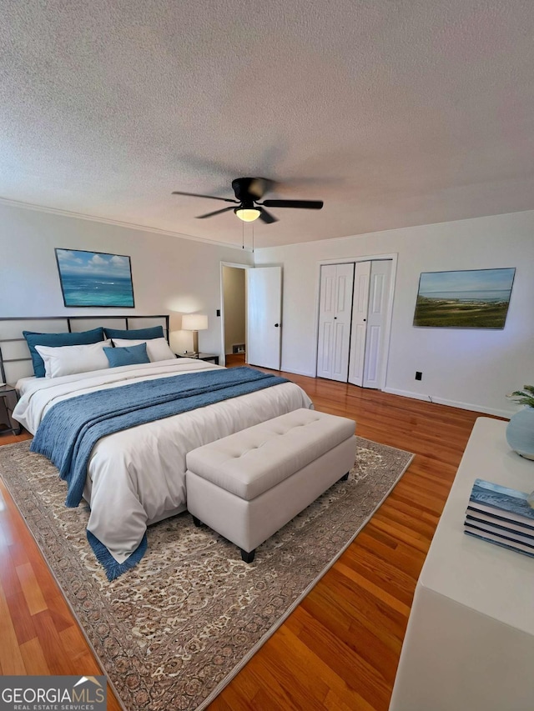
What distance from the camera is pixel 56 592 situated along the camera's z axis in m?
1.43

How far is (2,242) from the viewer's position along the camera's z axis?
316 cm

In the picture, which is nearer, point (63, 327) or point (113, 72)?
point (113, 72)

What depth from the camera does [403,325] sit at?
14.1ft

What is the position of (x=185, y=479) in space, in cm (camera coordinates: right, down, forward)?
(-51, 78, 185)

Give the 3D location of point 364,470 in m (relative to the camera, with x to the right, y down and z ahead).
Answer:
(0.82, 0.98, 2.48)

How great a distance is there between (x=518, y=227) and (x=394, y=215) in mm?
1366

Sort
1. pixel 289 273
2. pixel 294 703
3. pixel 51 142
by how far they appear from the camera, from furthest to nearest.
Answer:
pixel 289 273, pixel 51 142, pixel 294 703

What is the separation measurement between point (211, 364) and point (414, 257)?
3.15 meters

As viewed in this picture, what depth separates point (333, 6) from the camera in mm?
1072

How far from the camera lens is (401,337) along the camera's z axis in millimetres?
4332

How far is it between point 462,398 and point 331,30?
13.4 ft

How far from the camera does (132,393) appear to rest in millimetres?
2439

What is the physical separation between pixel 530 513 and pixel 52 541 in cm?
230

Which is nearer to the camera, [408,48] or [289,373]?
[408,48]

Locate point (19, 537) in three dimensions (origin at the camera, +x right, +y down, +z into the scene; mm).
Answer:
(-1489, 1095, 1764)

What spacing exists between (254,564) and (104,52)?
256 cm

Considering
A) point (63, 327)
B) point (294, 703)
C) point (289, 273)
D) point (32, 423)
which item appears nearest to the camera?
point (294, 703)

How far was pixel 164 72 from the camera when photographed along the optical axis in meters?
1.39

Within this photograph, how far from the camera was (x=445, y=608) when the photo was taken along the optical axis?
74cm

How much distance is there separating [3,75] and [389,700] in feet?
10.2

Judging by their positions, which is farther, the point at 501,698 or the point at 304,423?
the point at 304,423

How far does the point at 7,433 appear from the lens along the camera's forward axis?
3039 mm
